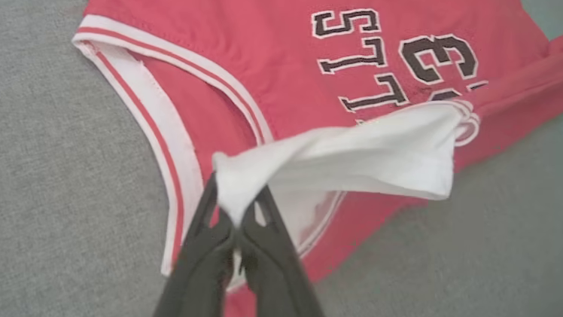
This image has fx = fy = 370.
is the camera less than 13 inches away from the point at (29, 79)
Yes
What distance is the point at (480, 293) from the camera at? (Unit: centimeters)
26.6 centimeters
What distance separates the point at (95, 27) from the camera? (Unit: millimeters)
192 millimeters
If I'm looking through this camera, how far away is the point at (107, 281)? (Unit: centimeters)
16.5 centimeters
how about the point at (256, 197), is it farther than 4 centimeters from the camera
Yes
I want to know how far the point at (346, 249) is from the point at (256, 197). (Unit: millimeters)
142 millimeters
